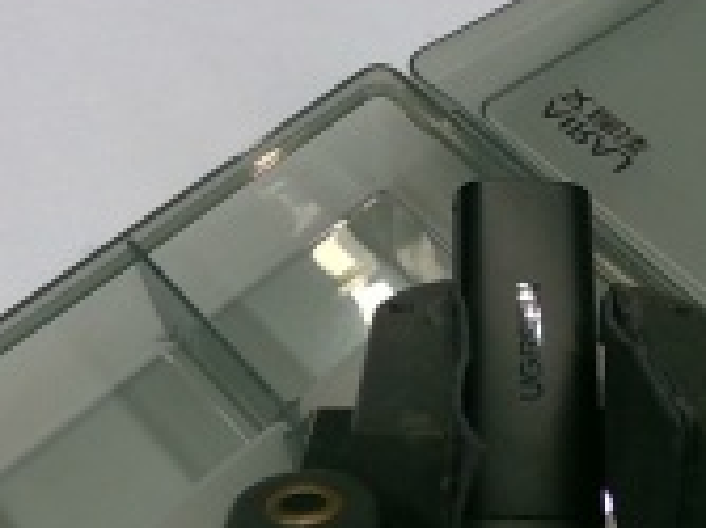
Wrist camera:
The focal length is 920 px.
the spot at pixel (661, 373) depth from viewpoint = 7.8 cm.
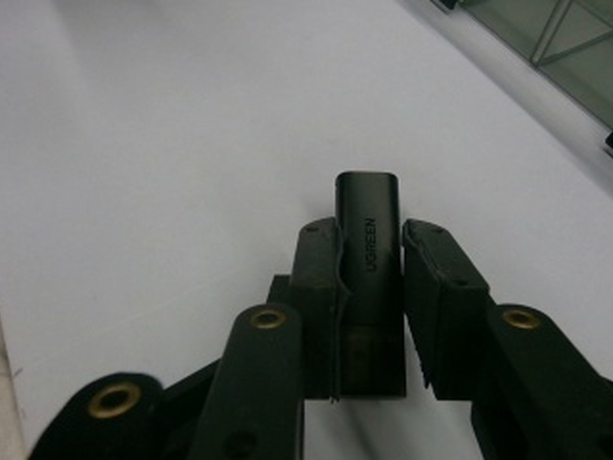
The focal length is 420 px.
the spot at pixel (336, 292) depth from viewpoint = 7.3 cm.
